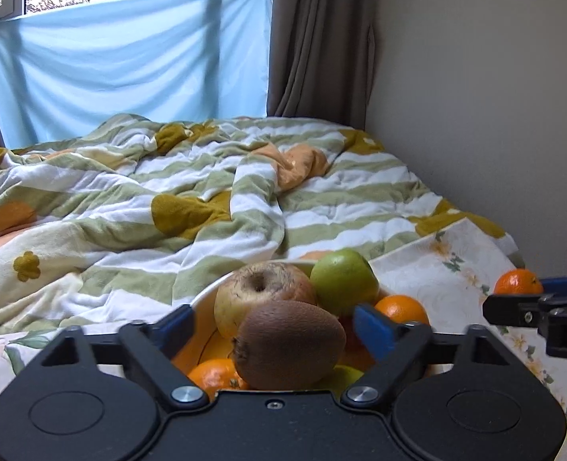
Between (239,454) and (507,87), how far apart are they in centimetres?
96.1

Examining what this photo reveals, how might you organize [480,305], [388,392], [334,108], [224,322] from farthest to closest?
[334,108] → [480,305] → [224,322] → [388,392]

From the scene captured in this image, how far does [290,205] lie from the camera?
714 mm

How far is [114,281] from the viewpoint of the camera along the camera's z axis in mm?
465

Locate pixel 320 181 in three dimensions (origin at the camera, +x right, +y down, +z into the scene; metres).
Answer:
(0.101, -0.133, 0.798)

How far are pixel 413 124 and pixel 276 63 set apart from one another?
0.624 metres

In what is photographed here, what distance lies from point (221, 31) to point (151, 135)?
1.961 feet

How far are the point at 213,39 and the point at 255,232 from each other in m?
1.053

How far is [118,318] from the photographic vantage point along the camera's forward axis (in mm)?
387

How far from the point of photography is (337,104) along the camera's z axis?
1.300m

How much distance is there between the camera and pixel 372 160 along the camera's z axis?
2.951 feet

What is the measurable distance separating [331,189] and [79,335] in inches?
29.05

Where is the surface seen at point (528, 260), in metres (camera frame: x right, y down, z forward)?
(0.710, 0.078, 0.640)

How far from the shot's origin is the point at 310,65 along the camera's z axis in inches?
44.51

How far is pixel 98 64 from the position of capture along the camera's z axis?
36.84 inches

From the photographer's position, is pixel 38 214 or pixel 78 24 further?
pixel 78 24

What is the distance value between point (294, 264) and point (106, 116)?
1270 millimetres

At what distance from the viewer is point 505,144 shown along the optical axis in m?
0.658

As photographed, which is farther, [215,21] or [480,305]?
[215,21]

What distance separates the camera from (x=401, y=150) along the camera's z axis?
1.106m

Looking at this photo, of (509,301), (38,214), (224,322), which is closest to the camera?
(509,301)

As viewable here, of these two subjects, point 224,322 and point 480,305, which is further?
point 480,305

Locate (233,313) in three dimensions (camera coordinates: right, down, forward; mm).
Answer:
(-31, 52, 179)
